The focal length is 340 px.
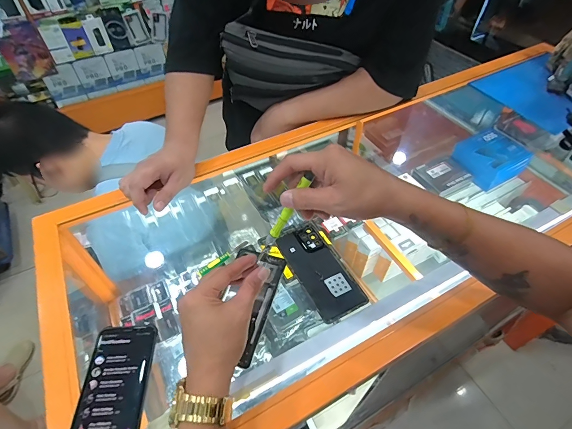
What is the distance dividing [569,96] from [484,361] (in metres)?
1.142

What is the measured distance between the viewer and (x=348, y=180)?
32.2 centimetres

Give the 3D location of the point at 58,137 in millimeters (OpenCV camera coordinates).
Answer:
(-551, -186, 815)

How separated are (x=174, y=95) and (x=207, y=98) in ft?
0.226

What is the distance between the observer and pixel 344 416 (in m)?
1.008

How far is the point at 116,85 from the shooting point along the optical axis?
7.265 feet

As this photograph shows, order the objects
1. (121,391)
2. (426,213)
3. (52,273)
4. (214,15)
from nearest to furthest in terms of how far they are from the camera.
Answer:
(426,213)
(121,391)
(52,273)
(214,15)

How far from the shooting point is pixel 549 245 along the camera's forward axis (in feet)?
1.153

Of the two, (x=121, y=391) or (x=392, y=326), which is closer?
(x=121, y=391)

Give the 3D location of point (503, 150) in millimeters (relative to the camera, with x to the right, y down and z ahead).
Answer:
(590, -174, 915)

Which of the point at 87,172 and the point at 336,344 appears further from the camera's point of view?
the point at 87,172

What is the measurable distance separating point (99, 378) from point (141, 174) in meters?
0.285

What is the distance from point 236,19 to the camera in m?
0.656

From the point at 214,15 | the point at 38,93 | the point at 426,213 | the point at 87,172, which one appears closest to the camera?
the point at 426,213

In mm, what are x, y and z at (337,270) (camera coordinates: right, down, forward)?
(74, 80, 481)

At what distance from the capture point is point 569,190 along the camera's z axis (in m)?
1.044

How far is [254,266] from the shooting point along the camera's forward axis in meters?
0.395

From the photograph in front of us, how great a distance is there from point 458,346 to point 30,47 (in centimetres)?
270.6

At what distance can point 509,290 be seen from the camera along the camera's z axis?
35.6 cm

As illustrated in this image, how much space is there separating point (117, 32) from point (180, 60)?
6.023ft

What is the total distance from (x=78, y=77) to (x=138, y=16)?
531mm

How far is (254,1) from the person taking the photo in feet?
2.157

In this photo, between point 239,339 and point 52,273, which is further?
point 52,273
